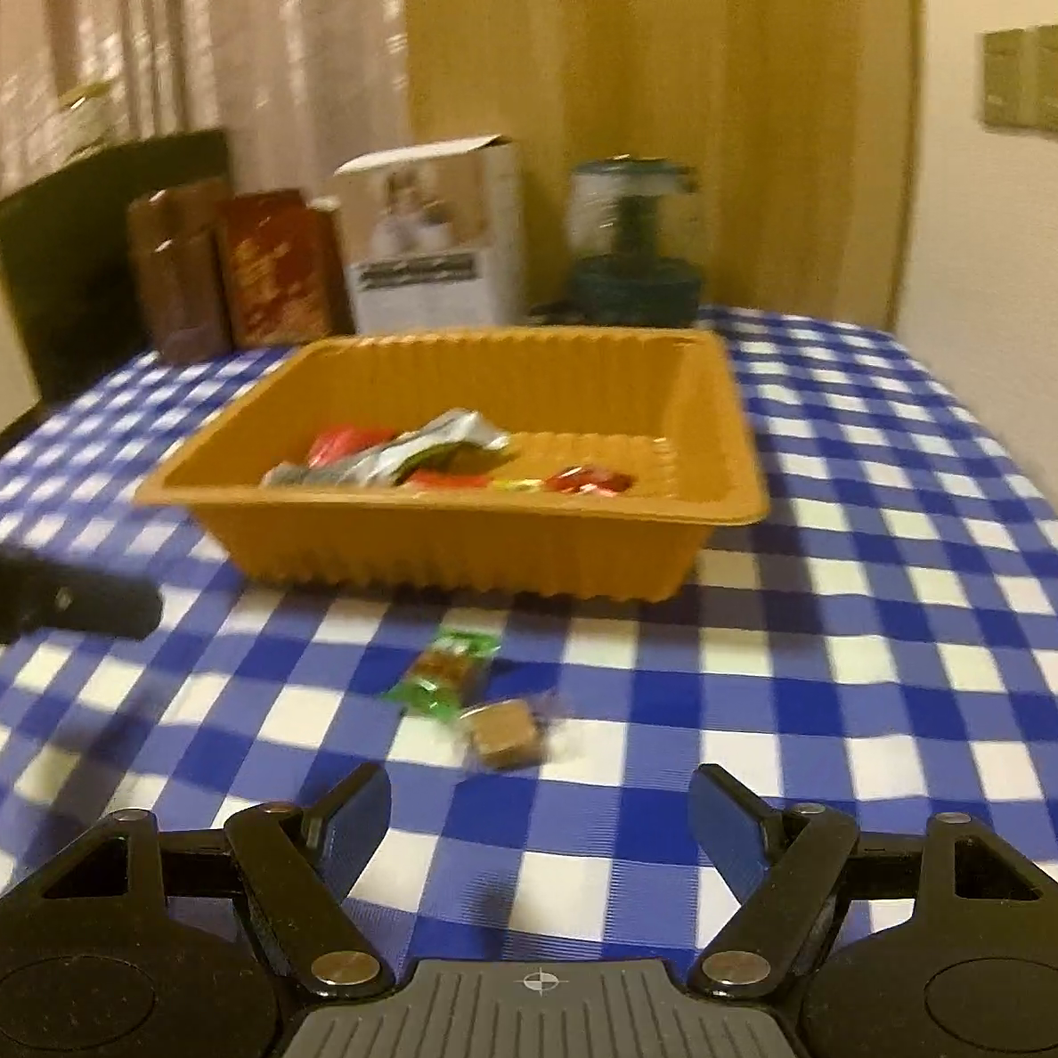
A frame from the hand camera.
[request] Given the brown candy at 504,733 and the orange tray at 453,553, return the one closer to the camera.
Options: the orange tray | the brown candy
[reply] the brown candy
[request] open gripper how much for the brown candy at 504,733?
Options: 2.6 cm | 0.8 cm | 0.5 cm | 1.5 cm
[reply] 2.6 cm
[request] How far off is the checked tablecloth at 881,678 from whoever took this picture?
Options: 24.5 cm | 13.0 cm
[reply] 24.5 cm
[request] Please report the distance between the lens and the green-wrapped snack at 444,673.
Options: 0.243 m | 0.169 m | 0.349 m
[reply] 0.243 m
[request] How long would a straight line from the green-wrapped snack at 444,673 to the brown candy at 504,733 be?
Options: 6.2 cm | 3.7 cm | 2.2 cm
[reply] 3.7 cm
